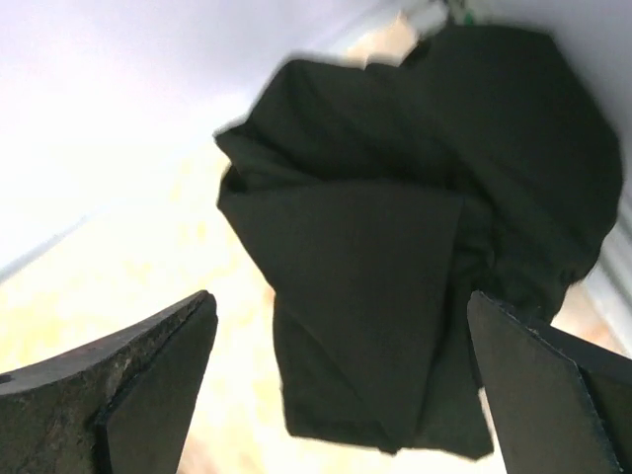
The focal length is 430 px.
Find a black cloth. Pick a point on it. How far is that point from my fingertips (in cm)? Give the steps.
Where the fingertips would meet: pixel (344, 298), depth ≈ 14.9 cm
Black cloth: pixel (424, 178), depth ≈ 28.2 cm
Forward = object depth − fingertip depth = 28.2 − 14.9 = 13.3 cm
Right of the fingertips ≈ 4.9 cm
Down from the fingertips ≈ -6.1 cm
Total distance = √(forward² + right² + down²) = √(13.3² + 4.9² + (-6.1)²) = 15.4 cm
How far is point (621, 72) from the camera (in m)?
0.244
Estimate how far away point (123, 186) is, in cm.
46.9
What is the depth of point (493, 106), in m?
0.261
